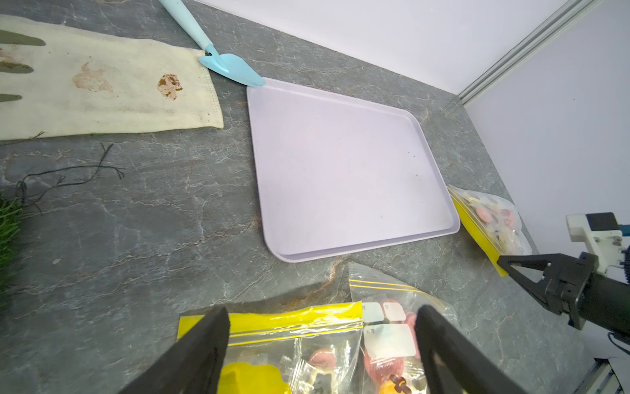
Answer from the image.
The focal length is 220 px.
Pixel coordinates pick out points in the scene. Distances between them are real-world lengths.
What is the direct line distance between the spot at pixel (294, 86) and the spot at pixel (472, 136)? Reply in plain English. They're about 562 millimetres apart.
Not the pixel distance, the real one: how far is the spot at pixel (239, 208) from the spot at pixel (133, 353)? Reply in plain English. Somewhere around 146 millimetres.
I wonder if the spot at pixel (141, 304) is further away from the camera than the spot at pixel (481, 230). (yes/no) no
So how far away from us is the spot at pixel (472, 136) in this picture? Reply in plain English. Approximately 646 millimetres.
Find the depth of the spot at pixel (122, 113). Reply in plain English. The depth is 242 millimetres.
